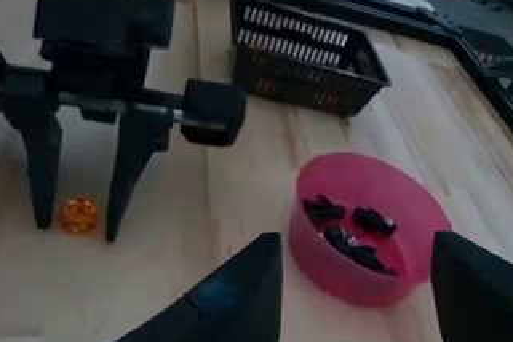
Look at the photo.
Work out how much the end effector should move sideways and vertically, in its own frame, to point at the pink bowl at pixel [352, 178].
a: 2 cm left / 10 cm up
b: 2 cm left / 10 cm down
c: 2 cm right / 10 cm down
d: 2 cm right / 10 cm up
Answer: c
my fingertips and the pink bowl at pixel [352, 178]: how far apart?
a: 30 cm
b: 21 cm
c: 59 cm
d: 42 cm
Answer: a
